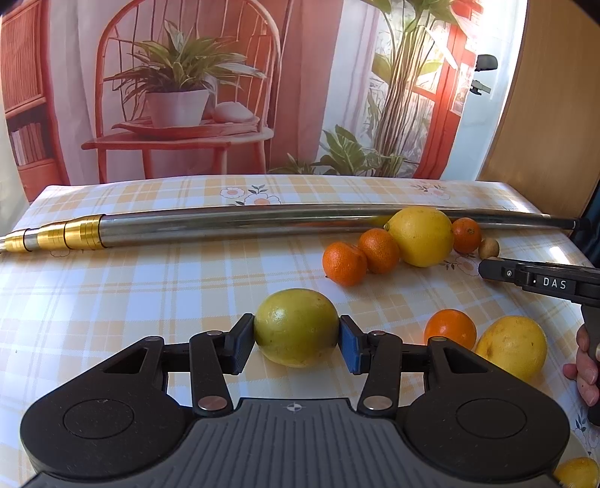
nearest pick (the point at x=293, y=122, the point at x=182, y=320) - The point at x=182, y=320
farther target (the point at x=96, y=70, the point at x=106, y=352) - The point at x=96, y=70
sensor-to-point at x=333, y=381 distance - 16 centimetres
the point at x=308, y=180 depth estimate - 35 centimetres
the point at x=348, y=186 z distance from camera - 35 centimetres
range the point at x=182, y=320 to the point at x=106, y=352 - 6 centimetres
